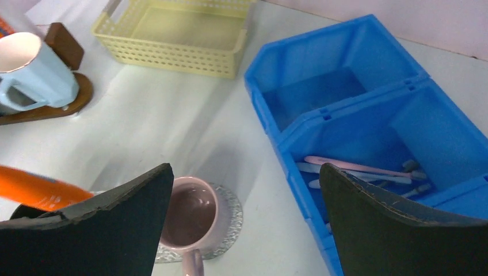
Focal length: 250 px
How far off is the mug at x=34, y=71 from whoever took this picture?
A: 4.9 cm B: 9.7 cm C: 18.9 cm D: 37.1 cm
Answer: D
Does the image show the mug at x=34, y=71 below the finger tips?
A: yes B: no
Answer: B
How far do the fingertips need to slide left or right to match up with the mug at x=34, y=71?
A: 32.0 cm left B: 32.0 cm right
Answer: A
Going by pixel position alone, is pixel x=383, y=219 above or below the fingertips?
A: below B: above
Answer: A
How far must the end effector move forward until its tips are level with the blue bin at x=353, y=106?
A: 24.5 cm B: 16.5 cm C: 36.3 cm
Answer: B
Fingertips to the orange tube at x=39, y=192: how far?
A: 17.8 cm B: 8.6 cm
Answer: A
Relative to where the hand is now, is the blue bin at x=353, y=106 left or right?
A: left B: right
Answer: B
